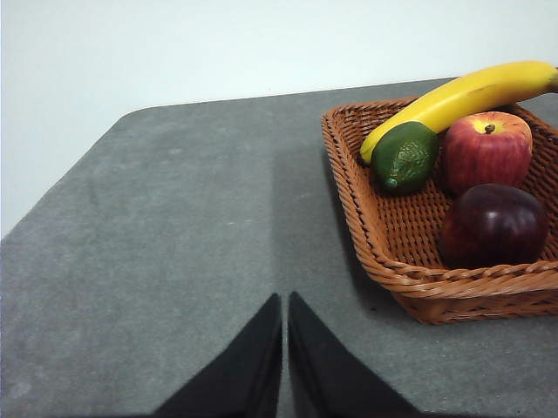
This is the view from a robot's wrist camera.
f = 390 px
[request] Direction check: does moving the banana to the brown wicker basket at x=394, y=230 mean going left or right in the image?
[reply] left
[request] Is the brown wicker basket at x=394, y=230 found to the left or right of the red-and-yellow apple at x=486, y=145 in this wrist-cam image?
[reply] left
[request] Is the green fruit at x=405, y=152 too wide to fit between gripper fingers that open to 1 inch? True or false?
[reply] True
[request] Down or up: in the picture, where is the red-and-yellow apple compared with the brown wicker basket at x=394, y=230?
[reply] up
[request] Given that the green fruit at x=405, y=152 won't move, must the banana go left or right to reach it?
[reply] left
[request] Regarding the picture, is the banana down or up from the green fruit at x=405, y=152?
[reply] up
